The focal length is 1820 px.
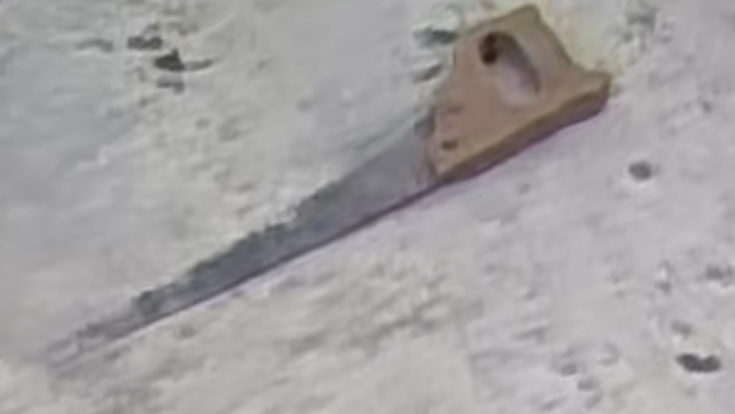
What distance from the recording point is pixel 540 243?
49.53 inches

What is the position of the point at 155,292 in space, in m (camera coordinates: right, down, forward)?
(-0.146, 0.059, 1.246)

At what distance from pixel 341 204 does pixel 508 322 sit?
17.1 cm

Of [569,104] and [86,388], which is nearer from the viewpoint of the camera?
[86,388]

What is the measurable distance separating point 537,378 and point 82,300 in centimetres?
31.8

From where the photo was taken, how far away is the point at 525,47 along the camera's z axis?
141.4cm

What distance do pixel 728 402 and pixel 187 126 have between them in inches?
19.01

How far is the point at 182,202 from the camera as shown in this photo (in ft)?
4.35

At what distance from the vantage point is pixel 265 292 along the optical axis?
1.24m

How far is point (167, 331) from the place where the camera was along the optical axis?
1.22 m

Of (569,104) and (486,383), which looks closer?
(486,383)

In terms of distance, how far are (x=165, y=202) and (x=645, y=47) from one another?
39.9 cm

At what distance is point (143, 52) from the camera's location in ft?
4.83

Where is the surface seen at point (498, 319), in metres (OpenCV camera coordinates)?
(0.086, 0.074, 1.200)

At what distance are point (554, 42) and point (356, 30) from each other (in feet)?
0.56

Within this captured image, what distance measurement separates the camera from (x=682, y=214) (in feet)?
4.17

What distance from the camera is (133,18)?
150.2 cm

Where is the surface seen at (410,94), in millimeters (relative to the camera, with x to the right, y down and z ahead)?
(33, -87, 1401)

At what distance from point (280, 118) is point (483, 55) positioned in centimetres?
16.7

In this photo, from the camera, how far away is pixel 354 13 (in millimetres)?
1495
